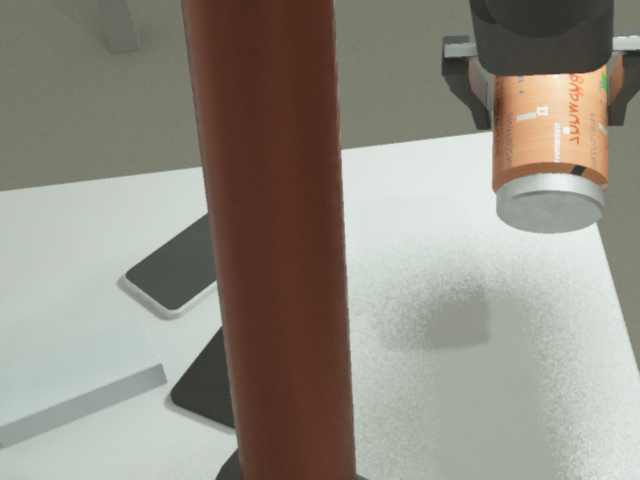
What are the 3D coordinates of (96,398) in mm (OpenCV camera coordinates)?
(-167, 119, 1016)

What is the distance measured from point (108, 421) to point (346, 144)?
1413mm

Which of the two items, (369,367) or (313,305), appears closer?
(313,305)

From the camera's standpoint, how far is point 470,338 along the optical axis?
1.03m

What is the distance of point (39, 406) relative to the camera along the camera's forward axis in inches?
39.50

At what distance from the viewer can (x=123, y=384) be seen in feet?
3.34

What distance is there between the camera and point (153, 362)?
1021 millimetres

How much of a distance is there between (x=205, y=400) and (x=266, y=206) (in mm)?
424

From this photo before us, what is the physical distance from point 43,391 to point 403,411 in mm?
268

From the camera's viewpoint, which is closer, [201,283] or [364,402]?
[364,402]

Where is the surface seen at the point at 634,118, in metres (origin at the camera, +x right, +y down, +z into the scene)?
(0.543, -0.210, 2.343)

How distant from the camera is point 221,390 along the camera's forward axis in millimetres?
1015

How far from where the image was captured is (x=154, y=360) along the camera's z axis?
1.02 metres

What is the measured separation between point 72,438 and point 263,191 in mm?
464

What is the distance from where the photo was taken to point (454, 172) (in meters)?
1.17

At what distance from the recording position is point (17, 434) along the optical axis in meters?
1.01

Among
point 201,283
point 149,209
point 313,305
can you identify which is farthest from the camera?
point 149,209
